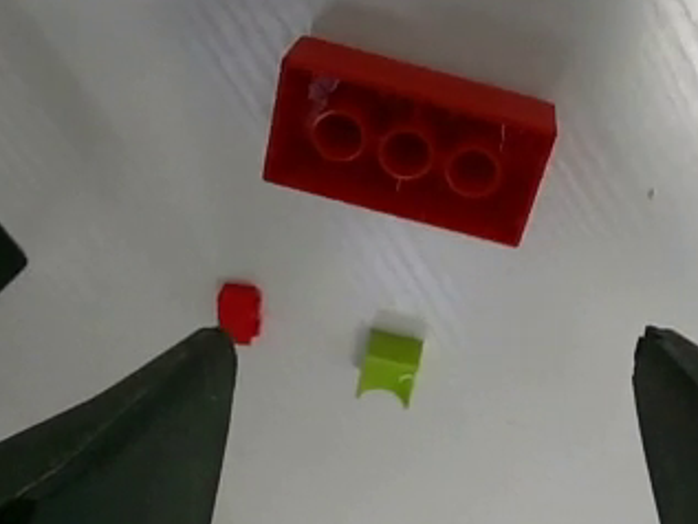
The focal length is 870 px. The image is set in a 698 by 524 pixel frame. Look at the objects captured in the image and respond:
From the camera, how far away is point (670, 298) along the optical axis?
0.749ft

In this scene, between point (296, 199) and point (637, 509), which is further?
point (637, 509)

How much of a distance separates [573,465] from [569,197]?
0.092 meters

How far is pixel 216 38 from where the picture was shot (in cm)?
21.6

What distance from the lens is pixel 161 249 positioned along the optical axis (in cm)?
25.1

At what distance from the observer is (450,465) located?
27.2 centimetres

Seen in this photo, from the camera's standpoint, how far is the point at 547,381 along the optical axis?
249 millimetres

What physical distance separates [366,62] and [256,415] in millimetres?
123

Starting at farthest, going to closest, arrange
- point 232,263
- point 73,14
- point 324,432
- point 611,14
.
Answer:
point 324,432 > point 232,263 > point 73,14 > point 611,14

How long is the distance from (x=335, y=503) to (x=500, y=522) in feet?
0.178

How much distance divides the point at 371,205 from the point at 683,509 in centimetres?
11.0

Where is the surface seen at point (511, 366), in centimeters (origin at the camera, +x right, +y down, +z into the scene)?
(4.7, 3.0, 24.9)

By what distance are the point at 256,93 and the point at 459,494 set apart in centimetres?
14.2

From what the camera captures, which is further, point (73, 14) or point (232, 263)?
point (232, 263)

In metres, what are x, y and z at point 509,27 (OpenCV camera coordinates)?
(0.038, -0.055, 0.200)

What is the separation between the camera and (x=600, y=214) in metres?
0.220

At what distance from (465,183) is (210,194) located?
74 millimetres

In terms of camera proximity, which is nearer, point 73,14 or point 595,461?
point 73,14

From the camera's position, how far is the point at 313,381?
26.5 centimetres

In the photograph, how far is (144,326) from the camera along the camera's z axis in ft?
0.874

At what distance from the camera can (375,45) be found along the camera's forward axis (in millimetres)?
209

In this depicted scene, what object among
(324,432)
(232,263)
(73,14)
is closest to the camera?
(73,14)

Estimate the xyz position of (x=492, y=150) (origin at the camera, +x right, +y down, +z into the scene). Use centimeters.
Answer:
(3.3, -2.6, 19.7)
